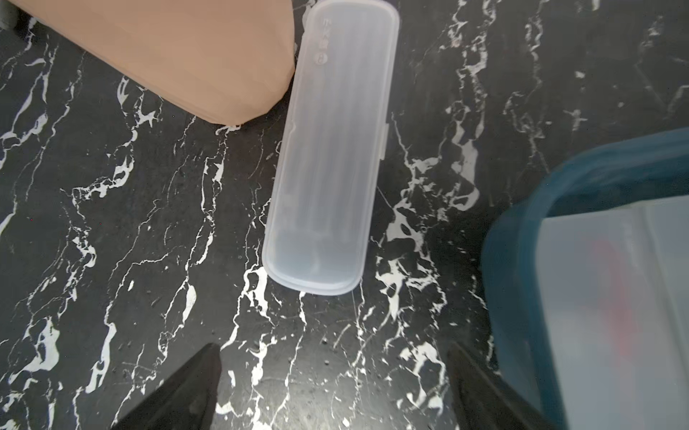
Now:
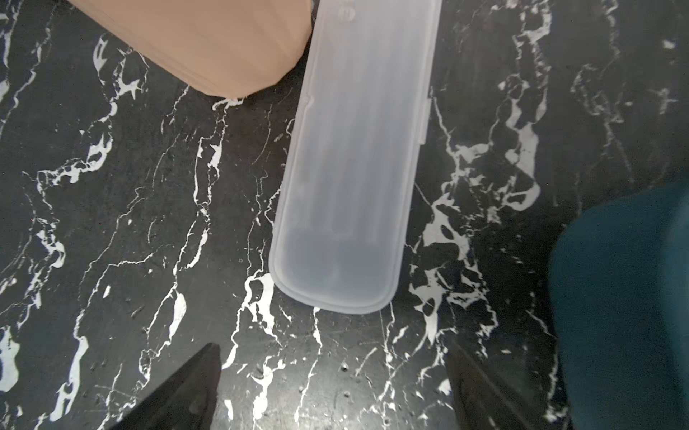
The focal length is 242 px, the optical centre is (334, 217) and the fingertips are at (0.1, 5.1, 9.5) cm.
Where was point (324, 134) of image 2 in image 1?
[305, 152]
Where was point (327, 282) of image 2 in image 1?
[310, 271]
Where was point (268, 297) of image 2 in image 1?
[262, 286]
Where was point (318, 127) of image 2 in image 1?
[300, 147]
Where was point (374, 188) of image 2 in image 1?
[345, 195]
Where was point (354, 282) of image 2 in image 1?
[330, 270]
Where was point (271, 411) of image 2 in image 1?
[266, 379]
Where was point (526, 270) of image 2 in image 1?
[468, 258]
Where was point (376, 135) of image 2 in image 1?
[347, 153]
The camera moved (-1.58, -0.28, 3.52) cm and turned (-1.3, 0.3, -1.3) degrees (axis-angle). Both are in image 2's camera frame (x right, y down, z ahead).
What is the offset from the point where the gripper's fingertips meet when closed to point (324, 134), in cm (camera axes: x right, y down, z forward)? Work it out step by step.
Match in image 1: (305, 152)
Lens distortion: small
Without the rotation = (305, 152) rotated by (1.3, -0.3, 1.3) degrees = (305, 145)
Shift in x = 305 − 324 = -19 px
Pixels from centre = 305 − 334 = -29 px
Depth = (focal length × move right − pixels from centre × move ahead) / shift = (242 × (-1.58) − (-29) × 3.52) / (-19) = (-382.36 − (-102.08)) / (-19) = -280.28 / (-19) = 14.8 cm
Right of the camera ≈ -0.6 cm
Down from the camera ≈ -4.7 cm
From the fingertips = (right, down, depth) − fingertips = (-0.6, -4.7, 14.8) − (0.1, 5.1, 9.5) = (-0.7, -9.8, 5.3) cm
Between the fingers? no
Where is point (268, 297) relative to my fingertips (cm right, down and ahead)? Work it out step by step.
Match in image 1: (262, 286)
Lens distortion: small
Without the rotation = (262, 286) rotated by (1.3, -0.3, 1.3) degrees = (260, 279)
Shift in y = 279 − 297 = -18 px
Pixels from centre = 279 − 217 = 62 px
Depth = (focal length × move down − pixels from centre × move ahead) / shift = (242 × (-0.28) − 62 × 3.52) / (-18) = (-67.76 − 218.24) / (-18) = -286 / (-18) = 15.9 cm
Right of the camera ≈ -4.3 cm
Down from the camera ≈ 4.9 cm
From the fingertips = (right, down, depth) − fingertips = (-4.3, 4.9, 15.9) − (0.1, 5.1, 9.5) = (-4.4, -0.2, 6.4) cm
Between the fingers? no
